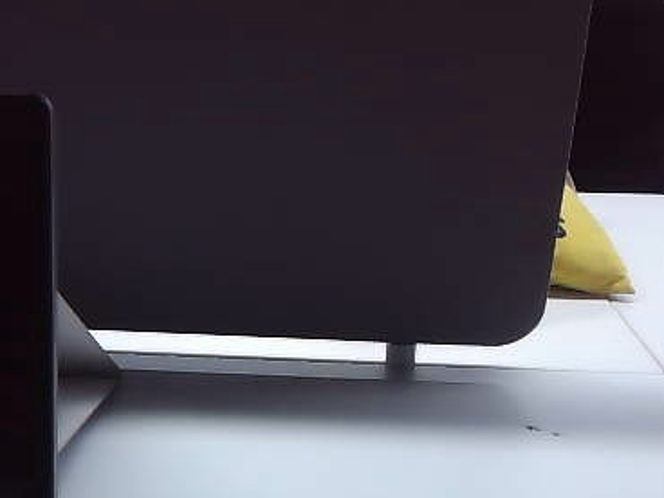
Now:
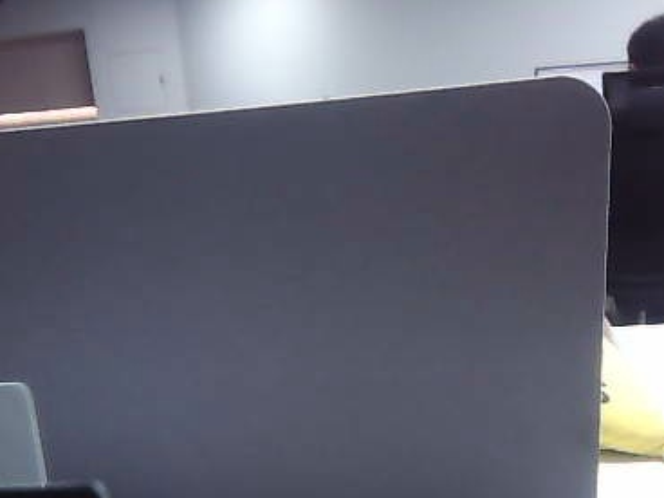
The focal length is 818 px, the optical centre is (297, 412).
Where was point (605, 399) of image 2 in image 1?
[562, 233]
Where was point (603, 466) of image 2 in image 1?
[551, 298]
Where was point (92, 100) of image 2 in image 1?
out of view
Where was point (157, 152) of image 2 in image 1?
out of view
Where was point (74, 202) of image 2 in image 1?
out of view
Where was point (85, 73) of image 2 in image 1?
out of view
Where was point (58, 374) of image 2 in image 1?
hidden
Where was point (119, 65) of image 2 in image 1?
out of view
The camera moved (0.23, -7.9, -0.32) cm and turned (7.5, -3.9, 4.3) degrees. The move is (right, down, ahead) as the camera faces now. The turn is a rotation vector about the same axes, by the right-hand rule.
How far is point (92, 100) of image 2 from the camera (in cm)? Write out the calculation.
Match in image 1: out of view, so can't triangulate
Depth ≈ 526.7 cm
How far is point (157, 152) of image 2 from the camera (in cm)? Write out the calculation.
Match in image 1: out of view, so can't triangulate
Depth ≈ 55.9 cm
